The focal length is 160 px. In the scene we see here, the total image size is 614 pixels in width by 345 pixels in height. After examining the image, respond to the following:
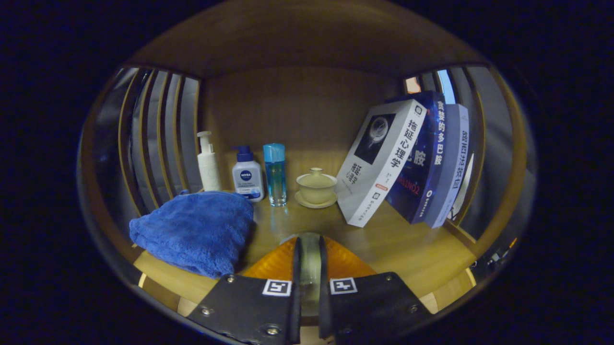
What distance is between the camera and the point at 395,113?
0.205m

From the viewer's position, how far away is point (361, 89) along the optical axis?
12.24 inches

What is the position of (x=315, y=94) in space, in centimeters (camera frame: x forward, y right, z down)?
(31.4, 1.2, -22.3)

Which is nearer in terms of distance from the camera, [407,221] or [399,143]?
[399,143]

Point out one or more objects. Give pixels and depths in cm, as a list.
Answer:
- white pump bottle [208,163]: 27.9 cm

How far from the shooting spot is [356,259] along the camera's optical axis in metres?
0.094

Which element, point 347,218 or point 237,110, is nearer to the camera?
point 347,218

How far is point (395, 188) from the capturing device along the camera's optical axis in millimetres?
291

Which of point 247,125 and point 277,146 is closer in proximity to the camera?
point 277,146

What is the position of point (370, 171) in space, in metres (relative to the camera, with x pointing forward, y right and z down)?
(0.230, 0.093, -0.013)

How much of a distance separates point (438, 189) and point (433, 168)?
0.045 metres

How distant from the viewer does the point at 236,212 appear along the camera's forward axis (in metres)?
0.187

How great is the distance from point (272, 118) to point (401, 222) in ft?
1.191

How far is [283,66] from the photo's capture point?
0.280 metres

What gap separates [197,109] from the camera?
0.905ft

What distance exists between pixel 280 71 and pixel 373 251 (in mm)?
447

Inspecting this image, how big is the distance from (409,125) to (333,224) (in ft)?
0.685

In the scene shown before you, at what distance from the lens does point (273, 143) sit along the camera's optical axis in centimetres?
35.0
